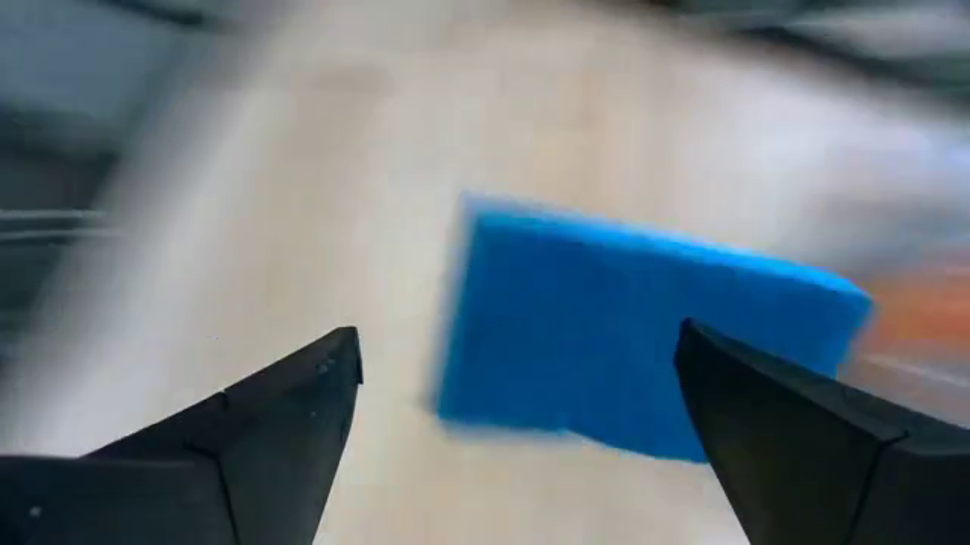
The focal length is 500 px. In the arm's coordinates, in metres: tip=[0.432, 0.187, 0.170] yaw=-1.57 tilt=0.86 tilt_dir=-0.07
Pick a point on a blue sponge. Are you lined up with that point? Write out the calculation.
Blue sponge: at (581, 289)
Where the gripper would land, going straight down: (476, 463)
Offset right in the image ≈ 0.015 m
Offset up in the image ≈ 0.022 m
Image right, in the arm's axes = (cos(yaw), sin(yaw)) = (cos(-1.57), sin(-1.57)) = (0.001, -1.000)
Image up, in the arm's axes = (-sin(yaw), cos(yaw)) = (1.000, 0.001)
Move = offset right * image right + offset up * image up = 0.015 * (0.001, -1.000) + 0.022 * (1.000, 0.001) = (0.022, -0.015) m
Target = tip + move = (0.432, 0.187) + (0.022, -0.015) = (0.454, 0.172) m
Distance to move = sqrt(0.022^2 + (-0.015)^2) = 0.027 m
Lined up (within 0.02 m)? 0.027 >= 0.02, so no
